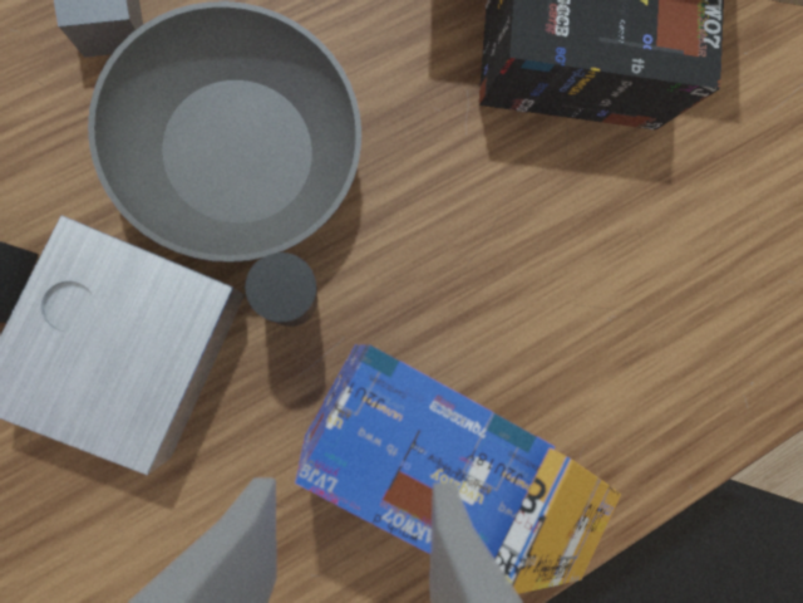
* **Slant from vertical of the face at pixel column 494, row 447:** 90 deg
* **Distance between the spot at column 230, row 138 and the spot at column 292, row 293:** 10.0 cm
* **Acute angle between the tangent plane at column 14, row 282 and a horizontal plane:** 90 deg
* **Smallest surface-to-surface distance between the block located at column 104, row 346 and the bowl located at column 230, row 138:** 0.5 cm
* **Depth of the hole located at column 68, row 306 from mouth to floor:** 0.3 cm
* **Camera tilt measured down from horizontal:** 81 deg
